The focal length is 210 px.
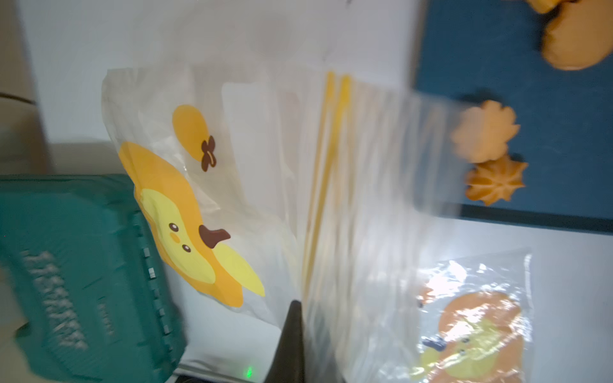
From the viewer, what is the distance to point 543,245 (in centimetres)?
19.5

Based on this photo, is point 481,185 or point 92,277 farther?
point 92,277

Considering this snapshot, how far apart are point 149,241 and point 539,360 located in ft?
1.423

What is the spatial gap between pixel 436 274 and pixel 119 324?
34.3cm

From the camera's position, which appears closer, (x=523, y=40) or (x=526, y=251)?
(x=523, y=40)

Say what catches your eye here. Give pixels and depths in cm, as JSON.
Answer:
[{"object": "green plastic case", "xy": [76, 265], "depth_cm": 21.9}]

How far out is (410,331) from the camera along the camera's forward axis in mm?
230

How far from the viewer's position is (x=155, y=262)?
0.239m

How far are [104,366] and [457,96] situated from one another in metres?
0.459

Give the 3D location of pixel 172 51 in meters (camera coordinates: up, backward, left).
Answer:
(0.120, -0.196, 0.123)

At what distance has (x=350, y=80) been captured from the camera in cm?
18.1

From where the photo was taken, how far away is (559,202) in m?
0.181

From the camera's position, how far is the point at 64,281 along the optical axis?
228 millimetres

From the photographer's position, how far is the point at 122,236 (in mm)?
209

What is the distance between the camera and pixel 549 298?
208mm

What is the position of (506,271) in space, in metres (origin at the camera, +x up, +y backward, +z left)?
(-0.073, -0.206, -0.195)

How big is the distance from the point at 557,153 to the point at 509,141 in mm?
36
